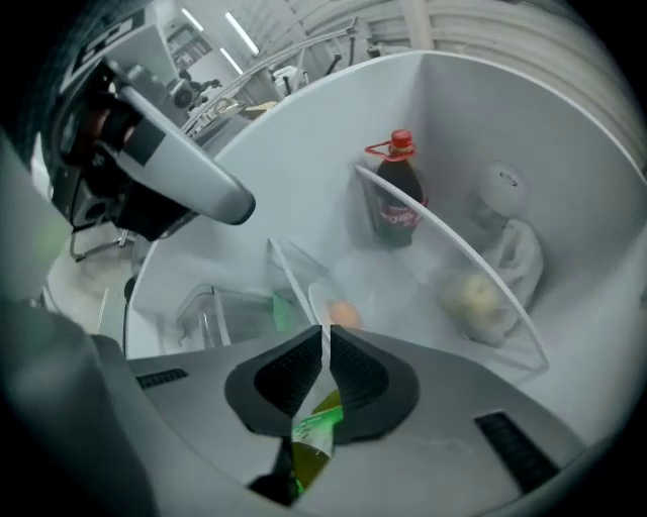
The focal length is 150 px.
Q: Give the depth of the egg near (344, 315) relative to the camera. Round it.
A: Approximately 22 centimeters.
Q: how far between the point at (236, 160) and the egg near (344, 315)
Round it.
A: Approximately 25 centimeters.
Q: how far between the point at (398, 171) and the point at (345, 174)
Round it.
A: Approximately 9 centimeters.
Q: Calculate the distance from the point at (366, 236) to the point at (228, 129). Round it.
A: Approximately 60 centimeters.
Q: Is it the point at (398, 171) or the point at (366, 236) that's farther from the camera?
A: The point at (366, 236).
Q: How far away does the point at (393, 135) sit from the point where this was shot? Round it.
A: Approximately 17 centimeters.
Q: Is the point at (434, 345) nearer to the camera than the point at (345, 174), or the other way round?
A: The point at (345, 174).
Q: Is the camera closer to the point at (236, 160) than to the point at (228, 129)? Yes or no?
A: Yes.
